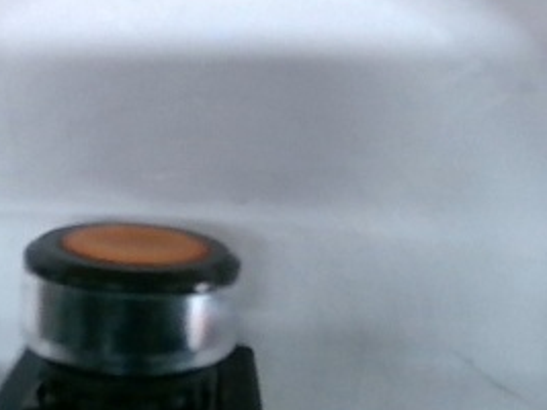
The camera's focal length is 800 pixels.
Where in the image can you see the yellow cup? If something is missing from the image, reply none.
none
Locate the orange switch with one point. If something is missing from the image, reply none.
(130, 290)
